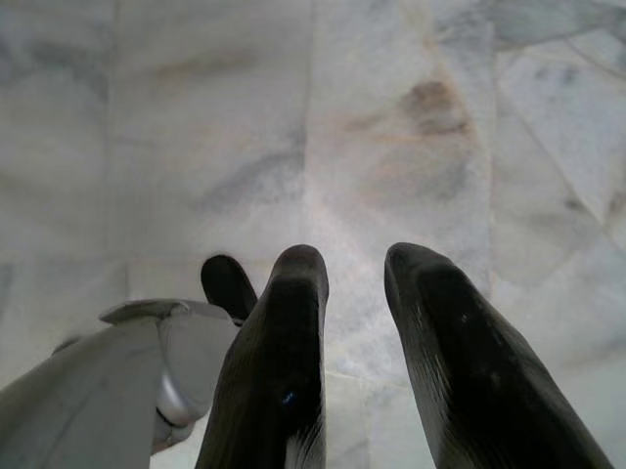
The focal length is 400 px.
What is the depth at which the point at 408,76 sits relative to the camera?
0.688 metres

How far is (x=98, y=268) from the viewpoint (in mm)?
650

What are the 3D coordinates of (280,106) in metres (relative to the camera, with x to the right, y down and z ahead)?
(-0.055, -0.210, 0.674)

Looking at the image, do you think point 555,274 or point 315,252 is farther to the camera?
point 555,274

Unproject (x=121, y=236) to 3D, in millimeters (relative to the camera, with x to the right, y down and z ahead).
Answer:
(-316, 12, 654)

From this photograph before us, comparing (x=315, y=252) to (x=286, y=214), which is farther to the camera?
(x=286, y=214)

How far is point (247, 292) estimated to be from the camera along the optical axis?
64.9cm

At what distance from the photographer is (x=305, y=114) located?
0.676 m

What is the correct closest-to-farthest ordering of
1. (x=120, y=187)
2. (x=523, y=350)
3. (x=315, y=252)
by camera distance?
1. (x=523, y=350)
2. (x=315, y=252)
3. (x=120, y=187)

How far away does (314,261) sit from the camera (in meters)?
0.086

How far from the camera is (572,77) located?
27.86 inches

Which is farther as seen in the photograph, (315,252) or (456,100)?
(456,100)

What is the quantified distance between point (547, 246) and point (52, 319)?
847mm

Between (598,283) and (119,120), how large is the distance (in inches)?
34.56

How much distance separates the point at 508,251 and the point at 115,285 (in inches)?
26.31

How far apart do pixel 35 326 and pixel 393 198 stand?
0.627m

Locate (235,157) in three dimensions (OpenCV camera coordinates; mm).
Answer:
(-130, -121, 667)

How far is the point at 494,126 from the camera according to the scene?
693 mm

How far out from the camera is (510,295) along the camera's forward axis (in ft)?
2.248

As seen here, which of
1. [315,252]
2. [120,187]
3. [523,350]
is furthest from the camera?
[120,187]

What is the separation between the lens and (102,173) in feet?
2.158

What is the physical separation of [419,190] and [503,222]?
6.28 inches

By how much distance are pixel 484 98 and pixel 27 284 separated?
2.736 feet
